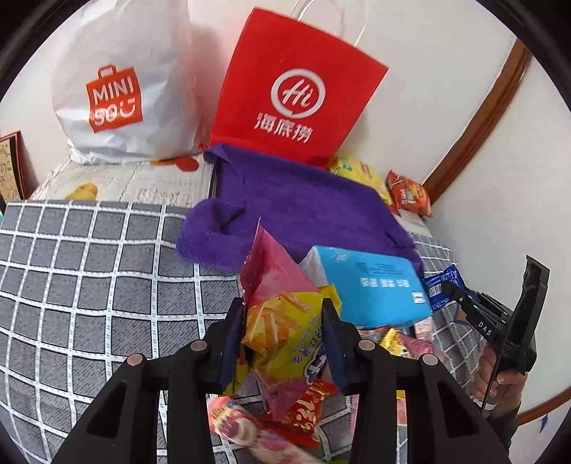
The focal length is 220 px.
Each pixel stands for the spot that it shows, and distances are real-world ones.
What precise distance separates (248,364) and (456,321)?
42.2 centimetres

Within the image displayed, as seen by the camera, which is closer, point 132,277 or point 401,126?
point 132,277

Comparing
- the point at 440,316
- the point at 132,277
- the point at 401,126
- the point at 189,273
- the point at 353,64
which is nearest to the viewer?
the point at 132,277

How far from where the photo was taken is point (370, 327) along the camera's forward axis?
6.92 inches

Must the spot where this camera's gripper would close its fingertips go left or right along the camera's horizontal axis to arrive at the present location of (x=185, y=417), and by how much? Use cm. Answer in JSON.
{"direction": "left", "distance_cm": 2.5}

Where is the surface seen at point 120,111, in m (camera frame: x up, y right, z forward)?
(0.184, -0.217, 0.192)

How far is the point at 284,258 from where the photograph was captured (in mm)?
129

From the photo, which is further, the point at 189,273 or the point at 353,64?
the point at 353,64

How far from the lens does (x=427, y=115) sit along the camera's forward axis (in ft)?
1.348

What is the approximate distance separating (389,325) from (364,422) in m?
0.171

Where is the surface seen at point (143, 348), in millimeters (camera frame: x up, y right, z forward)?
(-82, -112, 139)

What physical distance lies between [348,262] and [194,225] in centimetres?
15.3

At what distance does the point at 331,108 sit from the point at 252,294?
32.4 cm

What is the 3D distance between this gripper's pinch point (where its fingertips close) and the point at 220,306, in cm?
8.5

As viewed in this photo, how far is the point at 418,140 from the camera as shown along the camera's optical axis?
0.481 metres

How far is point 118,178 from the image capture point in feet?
0.786

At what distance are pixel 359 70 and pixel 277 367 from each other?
381 millimetres

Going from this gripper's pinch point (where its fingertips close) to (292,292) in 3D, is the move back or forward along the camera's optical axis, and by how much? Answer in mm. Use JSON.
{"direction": "back", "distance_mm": 22}

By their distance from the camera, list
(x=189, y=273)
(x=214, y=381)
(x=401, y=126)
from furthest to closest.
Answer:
(x=401, y=126)
(x=189, y=273)
(x=214, y=381)

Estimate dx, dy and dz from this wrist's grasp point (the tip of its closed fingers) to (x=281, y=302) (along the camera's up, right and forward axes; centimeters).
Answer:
(0.8, 0.0, -2.6)

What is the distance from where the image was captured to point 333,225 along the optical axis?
0.336m

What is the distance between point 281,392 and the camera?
101mm

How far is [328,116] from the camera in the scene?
0.310 metres

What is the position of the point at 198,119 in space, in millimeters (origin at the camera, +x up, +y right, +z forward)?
(212, -137, 301)

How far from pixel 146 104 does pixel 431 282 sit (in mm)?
462

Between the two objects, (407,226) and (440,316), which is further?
(407,226)

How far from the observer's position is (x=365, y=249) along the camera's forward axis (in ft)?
1.080
